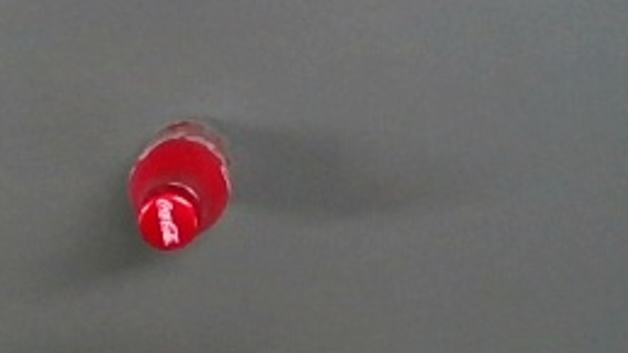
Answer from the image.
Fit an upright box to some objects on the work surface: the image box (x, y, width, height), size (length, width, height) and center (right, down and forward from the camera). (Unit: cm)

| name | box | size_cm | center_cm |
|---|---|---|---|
| red bottle | [129, 122, 102, 129] | [4.7, 3.9, 18.1] | [-7.1, -0.2, 50.7] |

